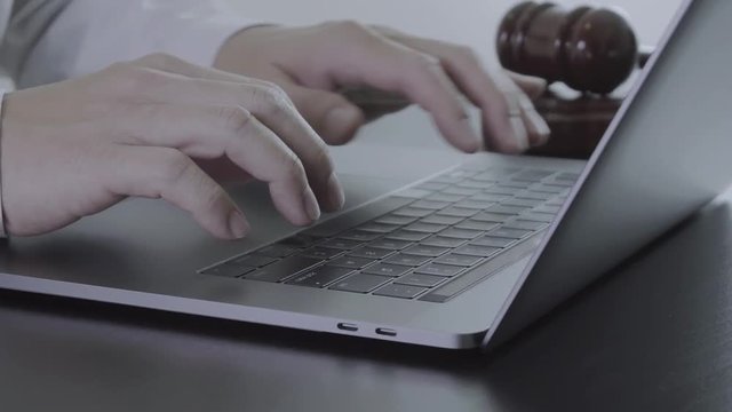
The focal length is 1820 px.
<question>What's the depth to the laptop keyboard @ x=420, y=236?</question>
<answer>It's roughly 1066 millimeters from the lens.</answer>
